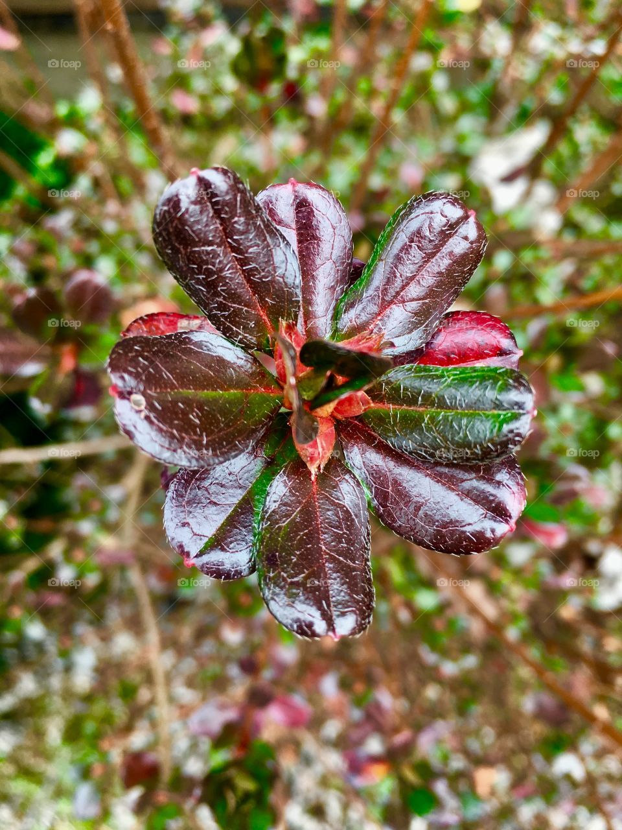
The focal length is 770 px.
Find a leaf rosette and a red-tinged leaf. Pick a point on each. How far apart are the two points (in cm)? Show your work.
Leaf rosette: pixel (321, 393), depth ≈ 6.9 cm
Red-tinged leaf: pixel (435, 494), depth ≈ 7.6 cm
Difference in the image plane ≈ 1.5 cm
Depth difference = 7.6 - 6.9 = 0.7 cm
Straight-line distance = sqrt(difference in the image plane^2 + depth difference^2) = sqrt(1.5^2 + 0.7^2) = 1.7 cm
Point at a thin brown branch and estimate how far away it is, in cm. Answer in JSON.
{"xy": [148, 615], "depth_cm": 16.4}
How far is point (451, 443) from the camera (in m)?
0.070
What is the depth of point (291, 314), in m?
0.076
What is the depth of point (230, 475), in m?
0.078
